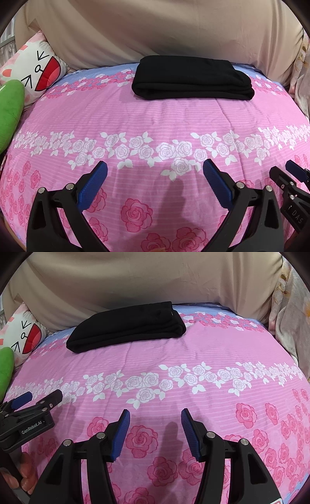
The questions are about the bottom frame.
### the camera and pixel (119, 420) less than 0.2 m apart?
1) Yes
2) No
1)

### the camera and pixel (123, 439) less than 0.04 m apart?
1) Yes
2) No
2)

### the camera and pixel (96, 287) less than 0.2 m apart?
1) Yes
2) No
2)

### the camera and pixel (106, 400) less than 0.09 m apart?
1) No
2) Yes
1)

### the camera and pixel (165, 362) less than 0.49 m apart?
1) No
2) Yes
2)

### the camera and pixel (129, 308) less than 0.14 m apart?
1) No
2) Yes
1)

